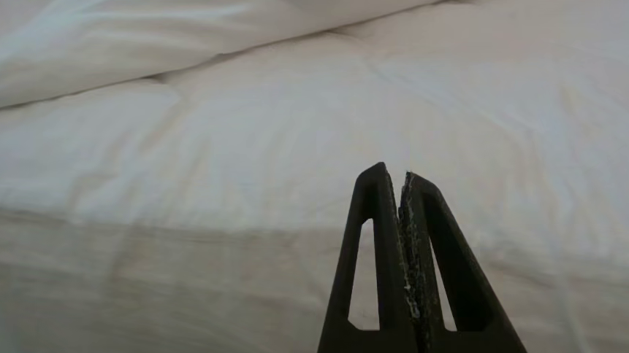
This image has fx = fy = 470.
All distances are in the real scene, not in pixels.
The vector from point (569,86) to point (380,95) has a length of 175mm.
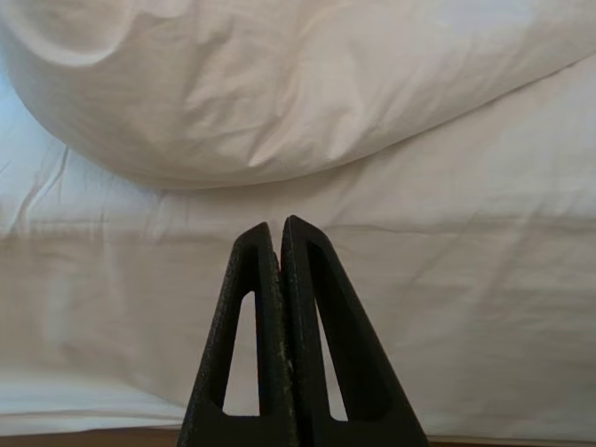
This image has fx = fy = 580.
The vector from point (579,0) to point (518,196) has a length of 142mm.
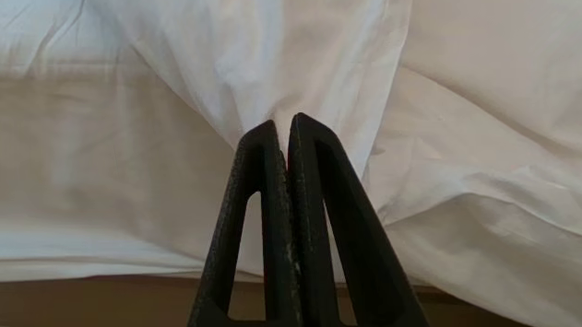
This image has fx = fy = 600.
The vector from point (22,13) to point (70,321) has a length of 509mm.
